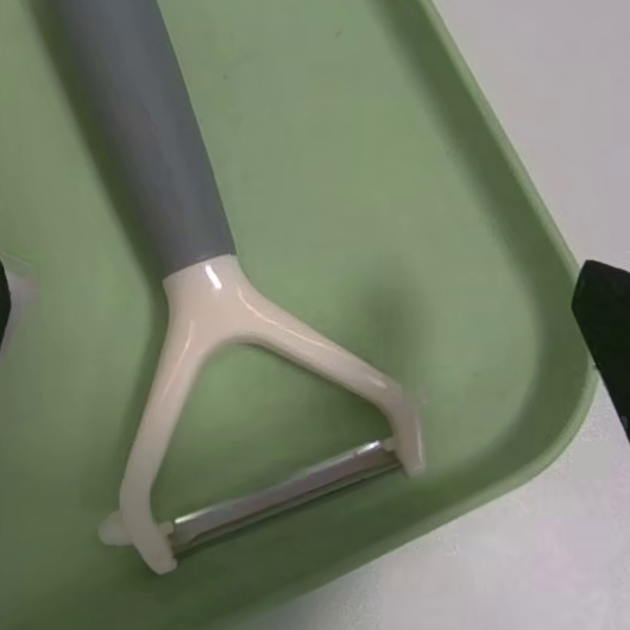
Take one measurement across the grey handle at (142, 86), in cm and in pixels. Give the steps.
Physical size ~ 2.0 cm
Opposite edges: (94, 107), (180, 71)
Size in the image = sqrt((180 - 94)**2 + (107 - 71)**2) = 93 px
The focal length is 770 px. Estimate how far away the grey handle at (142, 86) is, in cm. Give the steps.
Distance from the camera = focal length * physical size / size in the image = 770 * 2.0 / 93 = 16.6 cm
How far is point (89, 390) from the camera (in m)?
0.172
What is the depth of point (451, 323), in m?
0.176
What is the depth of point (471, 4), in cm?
19.2
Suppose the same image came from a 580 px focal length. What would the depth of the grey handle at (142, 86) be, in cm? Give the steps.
Distance from the camera = focal length * physical size / size in the image = 580 * 2.0 / 93 = 12.5 cm
